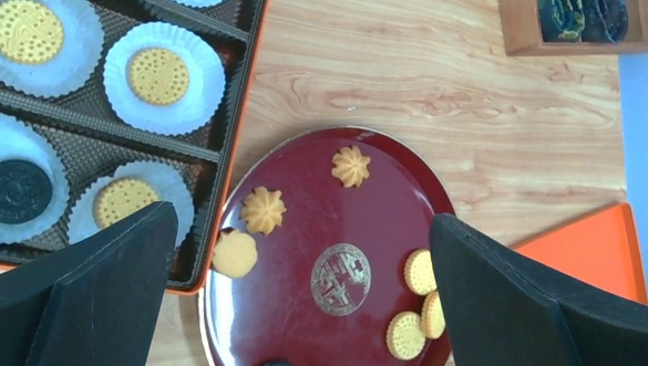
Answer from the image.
- is the camera less than 30 inches away from the point at (213, 166)
- yep
- Camera-wise, the point at (290, 121) or the point at (49, 187), which is closer?
- the point at (49, 187)
- Tell me how far into the scene the point at (141, 271) sits, measured from the camera.
- 4.7 inches
- Which one's nearer, the point at (578, 69) or the point at (412, 309)?
- the point at (412, 309)
- Estimate depth: the point at (414, 219).
- 21.1 inches
